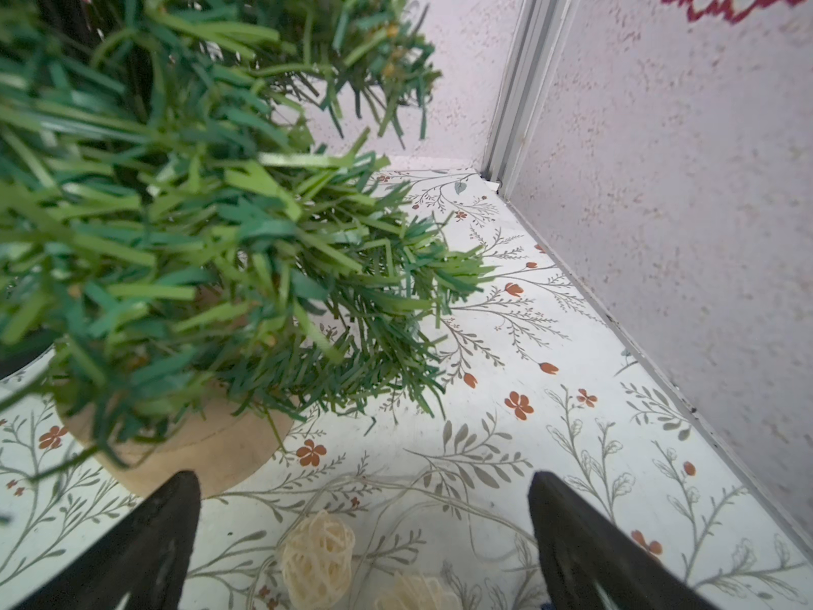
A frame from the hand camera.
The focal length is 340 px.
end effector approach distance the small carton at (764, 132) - Not in this picture
